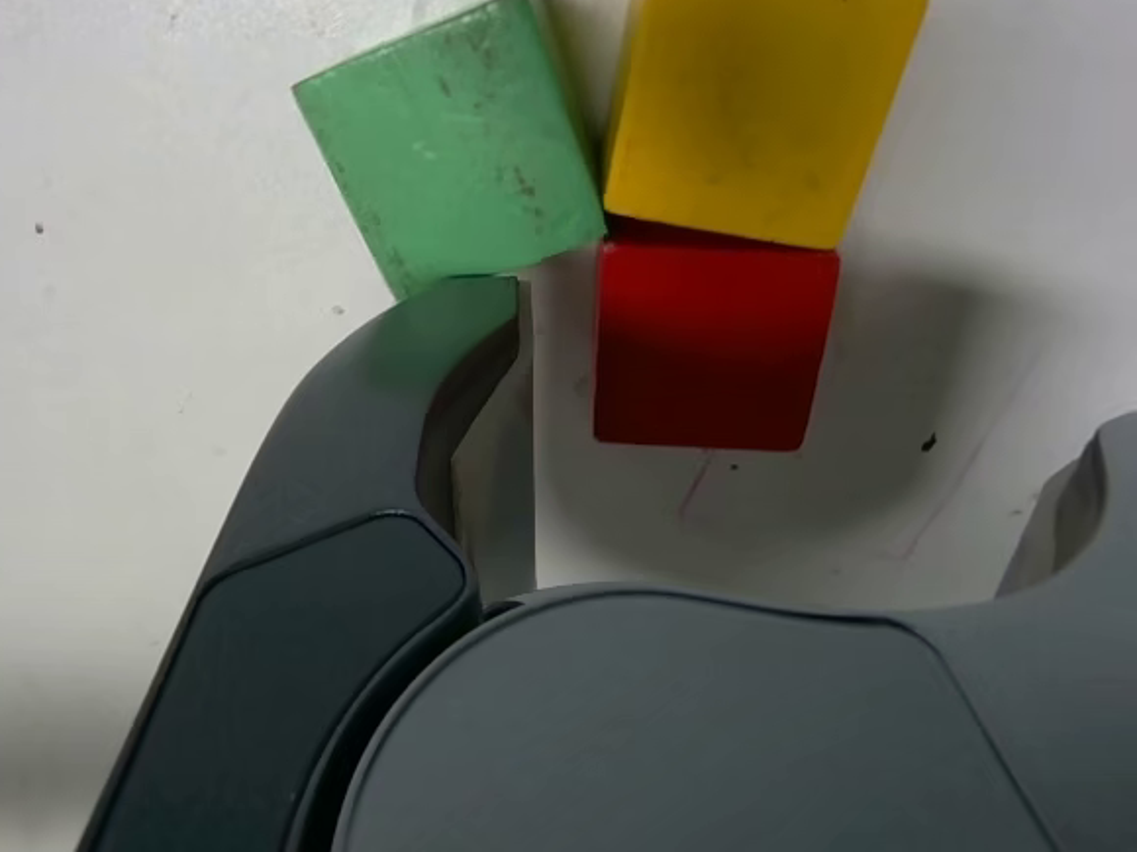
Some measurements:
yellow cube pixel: (765, 89)
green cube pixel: (453, 134)
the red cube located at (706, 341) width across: 4.0 centimeters.
